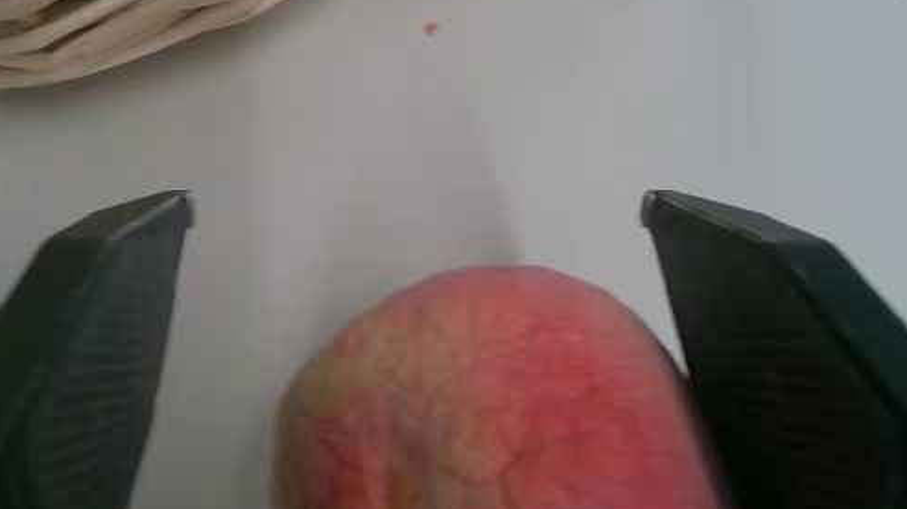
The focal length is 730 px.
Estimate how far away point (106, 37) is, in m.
0.131
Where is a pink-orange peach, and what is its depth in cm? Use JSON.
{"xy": [491, 437], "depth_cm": 6.9}
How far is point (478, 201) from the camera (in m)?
0.146
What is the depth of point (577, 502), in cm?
6.5
